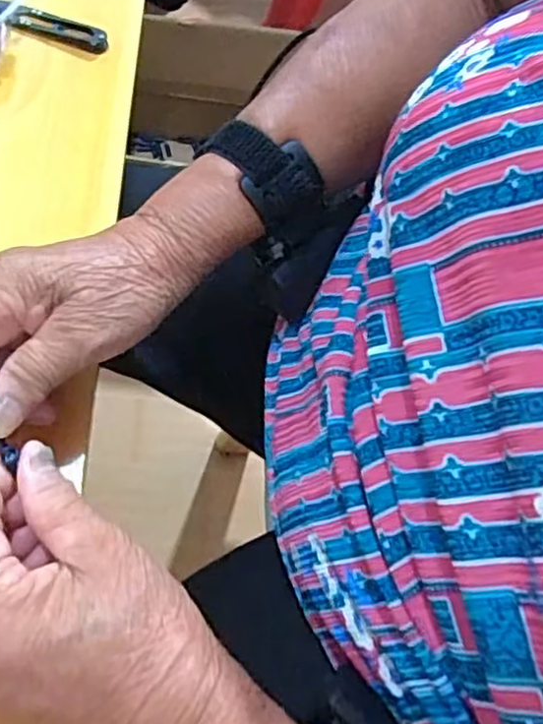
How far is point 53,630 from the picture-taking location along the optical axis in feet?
0.805

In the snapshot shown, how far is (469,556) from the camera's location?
22.6cm

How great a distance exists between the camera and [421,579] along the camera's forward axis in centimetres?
25.7

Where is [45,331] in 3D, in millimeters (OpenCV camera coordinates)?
(-95, -13, 283)

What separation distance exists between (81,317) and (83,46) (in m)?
0.260

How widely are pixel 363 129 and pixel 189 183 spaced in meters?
0.086

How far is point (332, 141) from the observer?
1.056 feet

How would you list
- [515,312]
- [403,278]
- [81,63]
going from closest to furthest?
1. [515,312]
2. [403,278]
3. [81,63]

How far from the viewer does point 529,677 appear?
21.6cm

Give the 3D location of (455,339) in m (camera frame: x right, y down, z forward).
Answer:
(0.055, -0.009, 0.229)

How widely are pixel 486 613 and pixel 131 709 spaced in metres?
0.119

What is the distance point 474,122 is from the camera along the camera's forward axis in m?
0.218

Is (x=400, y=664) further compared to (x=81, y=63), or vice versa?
(x=81, y=63)

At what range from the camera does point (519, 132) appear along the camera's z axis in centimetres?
20.6

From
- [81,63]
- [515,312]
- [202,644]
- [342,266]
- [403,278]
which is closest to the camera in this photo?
[515,312]

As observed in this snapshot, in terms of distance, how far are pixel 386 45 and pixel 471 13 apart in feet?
0.130

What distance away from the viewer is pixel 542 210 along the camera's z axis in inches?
7.88

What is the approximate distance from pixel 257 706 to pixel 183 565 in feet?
1.878

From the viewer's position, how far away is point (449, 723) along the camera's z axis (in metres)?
0.263

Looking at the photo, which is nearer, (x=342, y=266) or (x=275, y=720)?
(x=275, y=720)

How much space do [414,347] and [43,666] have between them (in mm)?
161

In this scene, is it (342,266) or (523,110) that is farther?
(342,266)

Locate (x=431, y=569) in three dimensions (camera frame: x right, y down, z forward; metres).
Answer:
(0.049, 0.063, 0.252)
